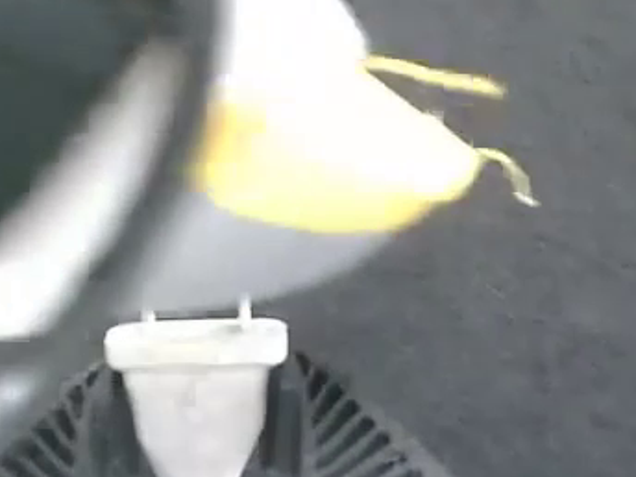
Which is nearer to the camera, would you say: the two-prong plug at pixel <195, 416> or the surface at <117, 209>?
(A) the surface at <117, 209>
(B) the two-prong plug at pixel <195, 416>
(A) the surface at <117, 209>

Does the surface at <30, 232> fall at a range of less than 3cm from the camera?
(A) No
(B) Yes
(A) No

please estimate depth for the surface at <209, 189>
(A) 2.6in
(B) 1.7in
(A) 2.6in

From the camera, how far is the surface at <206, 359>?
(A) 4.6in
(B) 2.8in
(A) 4.6in

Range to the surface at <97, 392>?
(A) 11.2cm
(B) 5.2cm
(A) 11.2cm

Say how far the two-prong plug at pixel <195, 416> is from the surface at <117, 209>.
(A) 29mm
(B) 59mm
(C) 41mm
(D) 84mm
(B) 59mm

